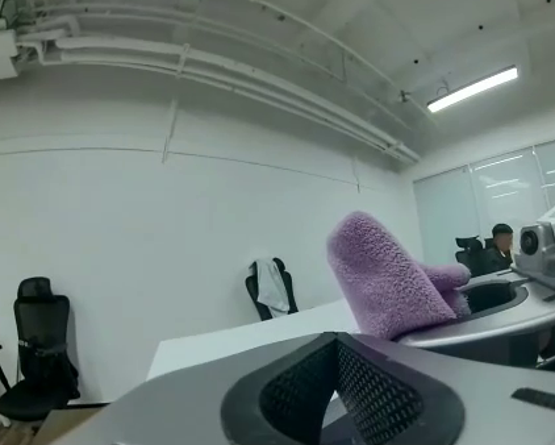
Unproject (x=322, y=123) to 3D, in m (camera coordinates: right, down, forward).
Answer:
(0.506, -1.230, 2.273)

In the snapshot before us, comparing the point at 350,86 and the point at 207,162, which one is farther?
the point at 350,86

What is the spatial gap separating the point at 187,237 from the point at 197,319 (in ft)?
2.262

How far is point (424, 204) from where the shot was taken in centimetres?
296.7

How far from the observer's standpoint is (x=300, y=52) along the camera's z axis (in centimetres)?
204.6

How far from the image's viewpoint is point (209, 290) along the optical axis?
5.577 feet

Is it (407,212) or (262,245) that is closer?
(262,245)

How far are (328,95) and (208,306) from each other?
114.35 inches

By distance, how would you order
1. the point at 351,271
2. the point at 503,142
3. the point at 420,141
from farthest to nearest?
the point at 420,141
the point at 503,142
the point at 351,271

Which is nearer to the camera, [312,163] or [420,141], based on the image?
[312,163]

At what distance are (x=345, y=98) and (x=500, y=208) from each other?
9.887ft

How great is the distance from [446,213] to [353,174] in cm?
183.6

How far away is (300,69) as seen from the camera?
7.401ft

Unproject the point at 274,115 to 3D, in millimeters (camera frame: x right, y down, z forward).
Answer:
(-87, -1339, 2390)

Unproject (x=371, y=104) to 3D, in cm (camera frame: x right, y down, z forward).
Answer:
(140.7, -195.1, 271.9)

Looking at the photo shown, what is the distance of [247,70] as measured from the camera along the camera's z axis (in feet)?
5.311

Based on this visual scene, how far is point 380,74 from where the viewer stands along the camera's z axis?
72.65 inches

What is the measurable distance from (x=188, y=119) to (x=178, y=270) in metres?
1.449

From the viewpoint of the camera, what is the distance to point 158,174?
1.724 m

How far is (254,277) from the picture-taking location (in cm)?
178.3

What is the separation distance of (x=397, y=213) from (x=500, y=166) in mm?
1967

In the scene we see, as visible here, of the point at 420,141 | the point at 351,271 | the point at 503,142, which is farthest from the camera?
the point at 420,141

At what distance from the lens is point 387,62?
2.184 m
